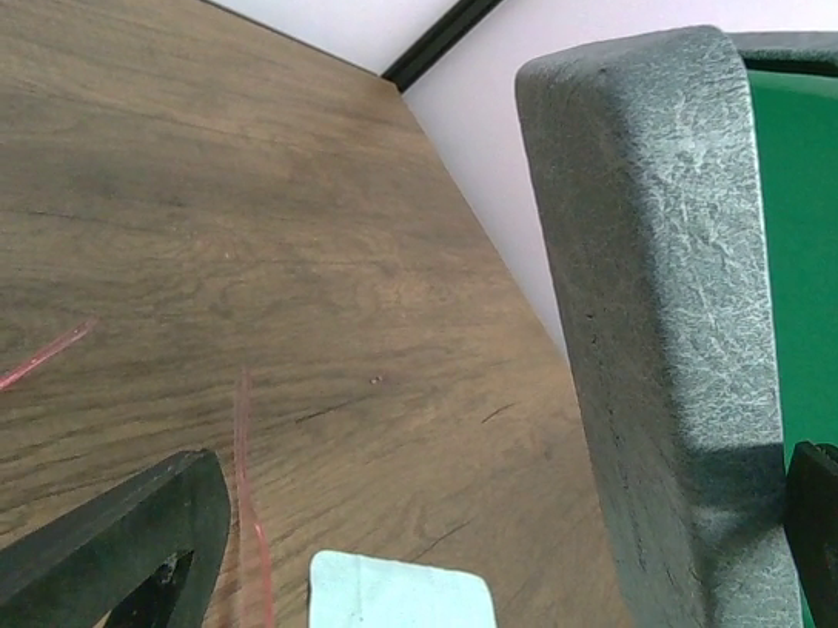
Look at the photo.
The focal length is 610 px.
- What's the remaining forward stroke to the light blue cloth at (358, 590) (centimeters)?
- 14.3 centimetres
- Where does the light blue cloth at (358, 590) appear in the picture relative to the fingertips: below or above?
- below
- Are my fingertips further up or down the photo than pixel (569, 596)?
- up
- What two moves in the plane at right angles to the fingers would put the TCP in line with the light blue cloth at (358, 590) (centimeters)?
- 7.5 centimetres to the left, 21.8 centimetres down
